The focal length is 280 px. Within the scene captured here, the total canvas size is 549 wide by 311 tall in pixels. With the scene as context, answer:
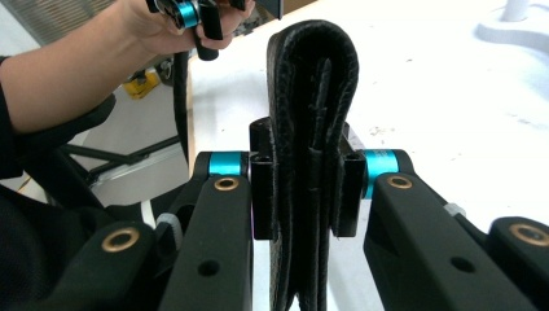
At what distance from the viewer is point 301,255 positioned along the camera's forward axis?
0.318 feet

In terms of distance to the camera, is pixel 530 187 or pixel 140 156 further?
pixel 140 156

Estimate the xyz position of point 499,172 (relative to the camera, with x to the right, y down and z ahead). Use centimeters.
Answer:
(14.8, 1.1, 18.2)

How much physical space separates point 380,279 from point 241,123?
0.270 m

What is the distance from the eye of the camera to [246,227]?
0.063 metres

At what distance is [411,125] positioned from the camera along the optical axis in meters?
0.238

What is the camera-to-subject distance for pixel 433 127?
0.229 meters

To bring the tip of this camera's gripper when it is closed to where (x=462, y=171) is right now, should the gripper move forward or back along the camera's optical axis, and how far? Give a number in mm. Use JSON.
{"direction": "forward", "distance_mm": 79}

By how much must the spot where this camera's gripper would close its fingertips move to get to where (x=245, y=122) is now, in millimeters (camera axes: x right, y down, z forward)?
(-42, -48, 217)

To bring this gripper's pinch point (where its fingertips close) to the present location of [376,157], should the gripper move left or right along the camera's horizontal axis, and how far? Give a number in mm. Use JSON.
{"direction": "right", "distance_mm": 25}

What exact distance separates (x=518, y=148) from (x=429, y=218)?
0.600 ft

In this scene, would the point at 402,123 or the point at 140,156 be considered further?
the point at 140,156

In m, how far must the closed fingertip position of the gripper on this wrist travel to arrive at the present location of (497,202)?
0.141

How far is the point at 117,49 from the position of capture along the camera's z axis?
1.070 feet

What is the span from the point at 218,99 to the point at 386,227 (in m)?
0.354

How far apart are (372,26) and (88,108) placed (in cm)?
40.4

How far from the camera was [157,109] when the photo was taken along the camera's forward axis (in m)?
2.491

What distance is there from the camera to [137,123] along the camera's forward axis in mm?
2404

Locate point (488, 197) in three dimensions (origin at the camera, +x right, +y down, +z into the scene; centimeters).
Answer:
(13.4, 2.6, 17.3)

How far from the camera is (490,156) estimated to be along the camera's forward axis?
19.3cm

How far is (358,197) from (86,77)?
0.367 meters

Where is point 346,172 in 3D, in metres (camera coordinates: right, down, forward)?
(0.023, 0.005, 0.087)

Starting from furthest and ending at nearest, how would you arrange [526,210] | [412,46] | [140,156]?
1. [140,156]
2. [412,46]
3. [526,210]

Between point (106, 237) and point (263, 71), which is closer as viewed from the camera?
point (106, 237)

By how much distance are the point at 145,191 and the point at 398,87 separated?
1766 millimetres

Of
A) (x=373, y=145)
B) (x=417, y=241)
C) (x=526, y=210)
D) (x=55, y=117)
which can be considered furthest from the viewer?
(x=55, y=117)

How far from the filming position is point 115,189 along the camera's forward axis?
1.862 m
